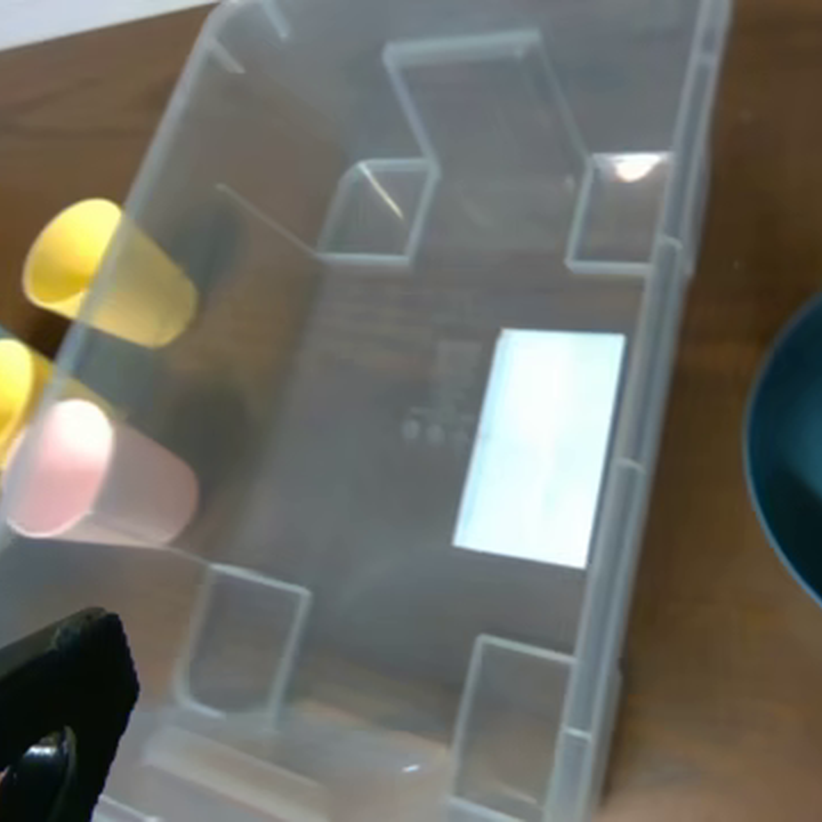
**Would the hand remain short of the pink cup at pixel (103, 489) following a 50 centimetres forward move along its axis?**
Nope.

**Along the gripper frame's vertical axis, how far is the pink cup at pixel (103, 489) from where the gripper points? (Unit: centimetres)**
The up/down offset of the pink cup at pixel (103, 489) from the tool axis, in gripper coordinates, is 12.2 centimetres down.

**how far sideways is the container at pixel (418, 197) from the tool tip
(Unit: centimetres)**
Roughly 3.8 centimetres left for the container at pixel (418, 197).

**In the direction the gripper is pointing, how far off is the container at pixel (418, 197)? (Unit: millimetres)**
403 millimetres ahead.

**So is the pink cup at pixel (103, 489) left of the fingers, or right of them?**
It's left for the pink cup at pixel (103, 489).

